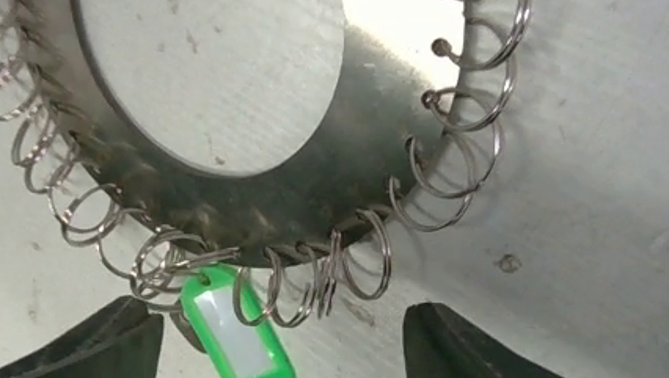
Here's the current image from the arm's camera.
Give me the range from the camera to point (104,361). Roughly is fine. Roughly 0.11 m from the viewpoint.
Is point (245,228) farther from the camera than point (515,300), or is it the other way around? It's point (245,228).
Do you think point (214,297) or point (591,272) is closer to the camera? Point (591,272), by the look of it.
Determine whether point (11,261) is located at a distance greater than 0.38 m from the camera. No.
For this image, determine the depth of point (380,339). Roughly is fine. Somewhere near 0.18 m.
